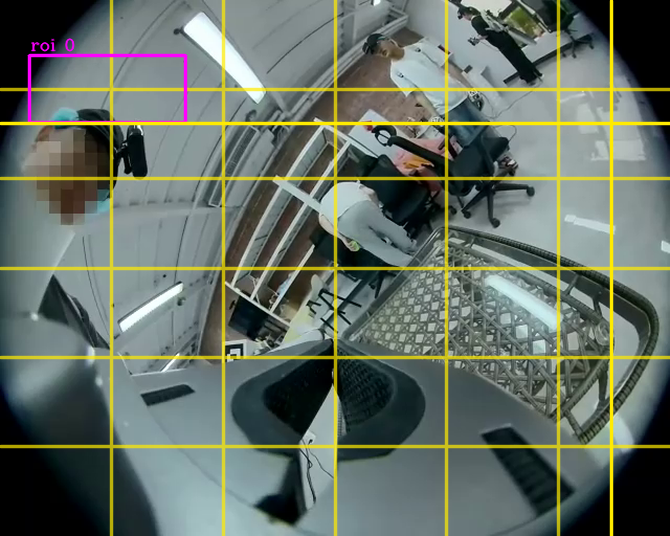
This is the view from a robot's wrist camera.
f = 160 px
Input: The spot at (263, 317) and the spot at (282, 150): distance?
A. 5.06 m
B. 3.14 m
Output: B. 3.14 m
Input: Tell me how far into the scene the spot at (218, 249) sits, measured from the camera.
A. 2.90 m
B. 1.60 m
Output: A. 2.90 m
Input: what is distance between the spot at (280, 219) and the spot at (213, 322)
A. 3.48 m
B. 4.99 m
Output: A. 3.48 m
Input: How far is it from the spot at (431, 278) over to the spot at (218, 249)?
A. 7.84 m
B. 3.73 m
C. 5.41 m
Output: B. 3.73 m
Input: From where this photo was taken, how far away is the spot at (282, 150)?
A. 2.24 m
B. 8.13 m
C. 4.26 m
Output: A. 2.24 m
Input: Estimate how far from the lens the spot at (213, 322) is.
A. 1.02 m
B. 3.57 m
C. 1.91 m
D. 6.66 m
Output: B. 3.57 m
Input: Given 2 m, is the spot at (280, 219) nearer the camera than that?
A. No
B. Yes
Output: A. No
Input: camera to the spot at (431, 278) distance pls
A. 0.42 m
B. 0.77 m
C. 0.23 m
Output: A. 0.42 m
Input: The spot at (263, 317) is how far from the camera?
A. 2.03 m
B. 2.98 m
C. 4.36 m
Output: B. 2.98 m
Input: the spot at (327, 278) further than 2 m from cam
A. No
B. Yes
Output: B. Yes
